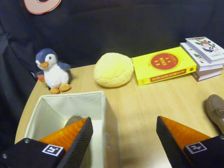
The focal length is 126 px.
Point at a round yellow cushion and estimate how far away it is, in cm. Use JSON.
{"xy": [113, 70], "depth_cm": 46.1}
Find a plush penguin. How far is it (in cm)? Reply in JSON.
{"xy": [52, 70], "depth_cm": 47.9}
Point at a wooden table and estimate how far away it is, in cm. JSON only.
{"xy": [158, 98], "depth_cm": 44.5}
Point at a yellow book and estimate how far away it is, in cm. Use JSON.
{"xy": [163, 66], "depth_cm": 52.2}
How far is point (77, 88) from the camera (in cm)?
53.2
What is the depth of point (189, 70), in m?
0.49
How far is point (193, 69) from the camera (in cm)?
49.0
